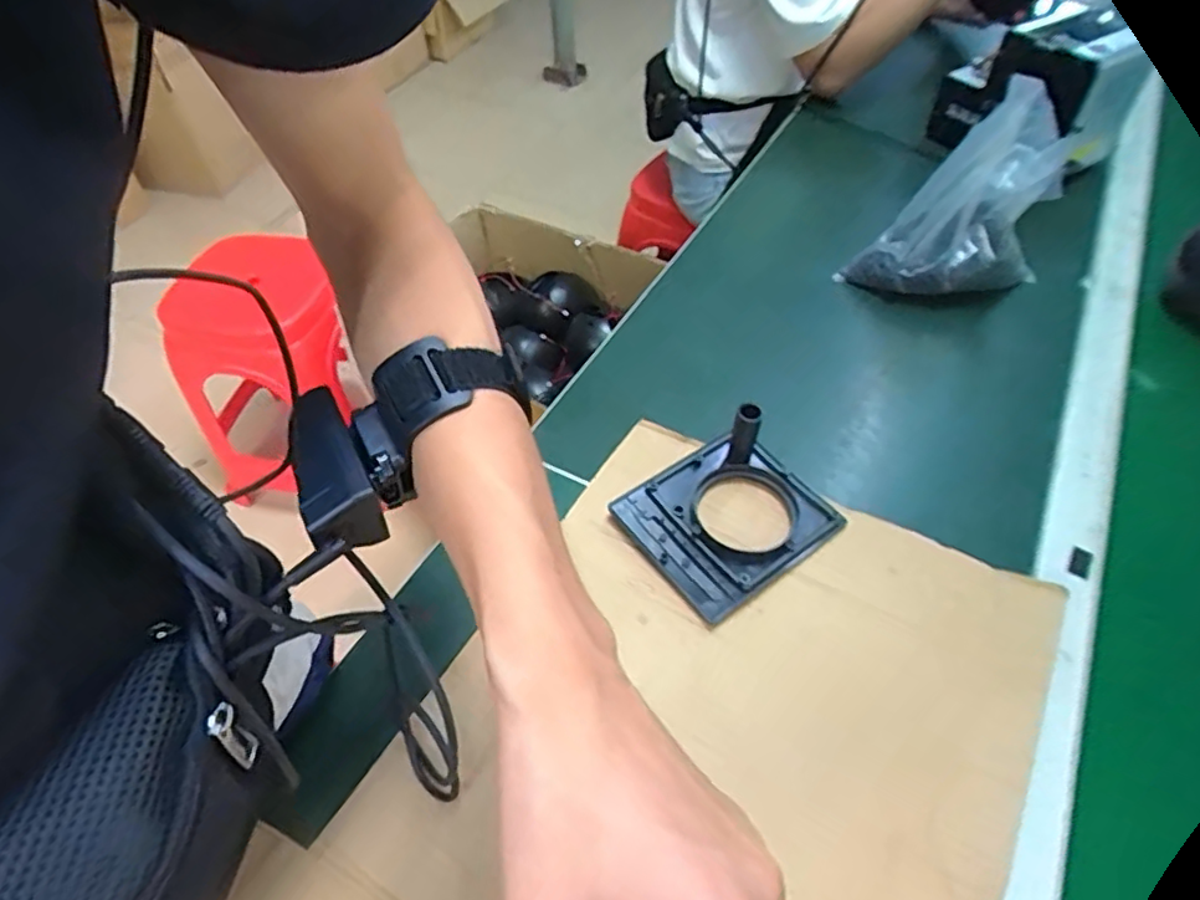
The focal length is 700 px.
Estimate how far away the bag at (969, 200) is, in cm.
69.5
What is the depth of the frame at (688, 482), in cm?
51.5
